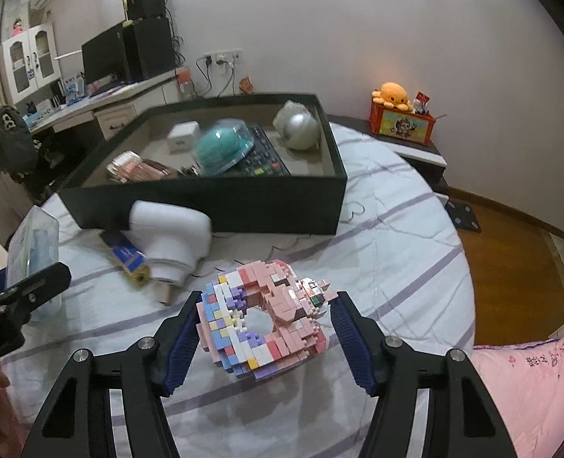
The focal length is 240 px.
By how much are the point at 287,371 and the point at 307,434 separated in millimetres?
40

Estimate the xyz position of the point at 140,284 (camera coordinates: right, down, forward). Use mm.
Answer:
(-109, 42, 158)

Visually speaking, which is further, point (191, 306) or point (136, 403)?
point (191, 306)

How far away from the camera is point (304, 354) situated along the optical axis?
0.279 feet

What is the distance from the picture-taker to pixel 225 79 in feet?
3.936

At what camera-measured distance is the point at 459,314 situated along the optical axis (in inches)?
5.35

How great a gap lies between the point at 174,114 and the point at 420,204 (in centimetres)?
37.5

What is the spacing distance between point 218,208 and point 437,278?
181mm

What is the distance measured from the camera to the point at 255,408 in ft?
0.335

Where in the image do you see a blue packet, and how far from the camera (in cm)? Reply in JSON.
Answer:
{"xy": [125, 255], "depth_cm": 16.2}

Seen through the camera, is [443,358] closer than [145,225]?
Yes

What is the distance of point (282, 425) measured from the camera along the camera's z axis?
95 mm

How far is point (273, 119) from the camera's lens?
0.338 m

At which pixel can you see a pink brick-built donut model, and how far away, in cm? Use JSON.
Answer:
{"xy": [264, 323], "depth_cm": 14.0}

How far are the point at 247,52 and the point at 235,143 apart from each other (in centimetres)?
123.6

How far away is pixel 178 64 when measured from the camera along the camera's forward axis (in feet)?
3.670

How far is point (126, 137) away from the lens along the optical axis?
0.278 m

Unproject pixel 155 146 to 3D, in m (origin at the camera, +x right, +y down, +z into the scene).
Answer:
(-0.197, -0.132, 0.323)

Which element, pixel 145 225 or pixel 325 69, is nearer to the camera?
pixel 145 225
